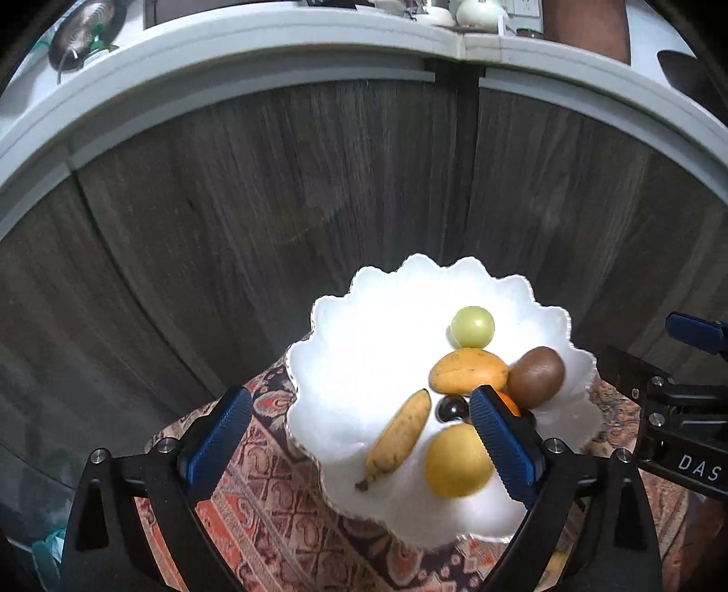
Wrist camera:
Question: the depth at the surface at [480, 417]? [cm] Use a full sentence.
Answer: The picture puts the surface at [480, 417] at a depth of 10.0 centimeters.

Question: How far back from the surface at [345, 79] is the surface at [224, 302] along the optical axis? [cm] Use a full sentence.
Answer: The surface at [224, 302] sits deeper in the scene than the surface at [345, 79], by 6.8 centimeters.

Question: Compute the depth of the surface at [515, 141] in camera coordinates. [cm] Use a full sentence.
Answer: In camera coordinates, the surface at [515, 141] has a depth of 26.5 centimeters.

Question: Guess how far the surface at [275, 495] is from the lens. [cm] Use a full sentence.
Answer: From the lens, the surface at [275, 495] is about 20.0 centimeters away.

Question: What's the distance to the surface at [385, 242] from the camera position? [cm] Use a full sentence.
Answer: The camera is separated from the surface at [385, 242] by 38.2 centimeters.

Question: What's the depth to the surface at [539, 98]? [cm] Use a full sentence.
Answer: The estimated depth of the surface at [539, 98] from the camera is 20.2 centimeters.

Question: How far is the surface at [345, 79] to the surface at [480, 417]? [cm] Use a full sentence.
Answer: The distance separating the surface at [345, 79] and the surface at [480, 417] is roughly 29.7 centimeters.

